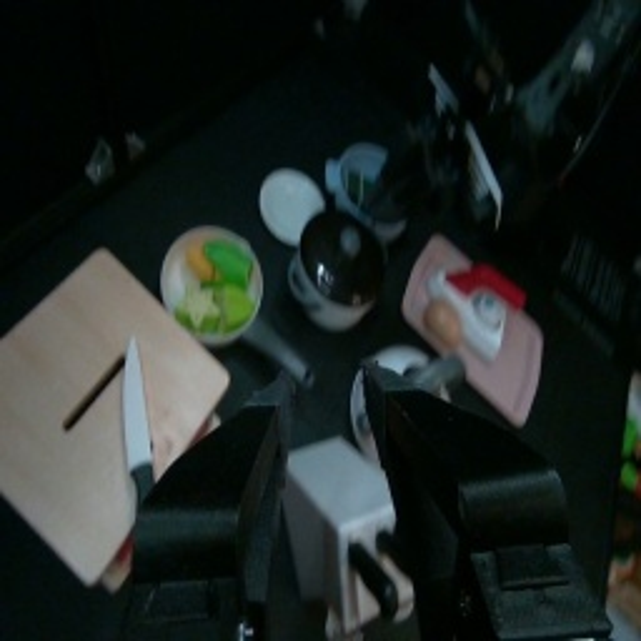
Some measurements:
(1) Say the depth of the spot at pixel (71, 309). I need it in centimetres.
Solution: 32.5 cm
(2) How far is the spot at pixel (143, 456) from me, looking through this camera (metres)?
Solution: 0.289 m
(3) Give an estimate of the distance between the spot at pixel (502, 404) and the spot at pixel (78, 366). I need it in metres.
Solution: 0.512 m
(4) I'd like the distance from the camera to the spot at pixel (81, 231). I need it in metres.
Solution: 0.468 m
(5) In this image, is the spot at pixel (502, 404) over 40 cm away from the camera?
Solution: yes
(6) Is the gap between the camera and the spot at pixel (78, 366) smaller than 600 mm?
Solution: yes
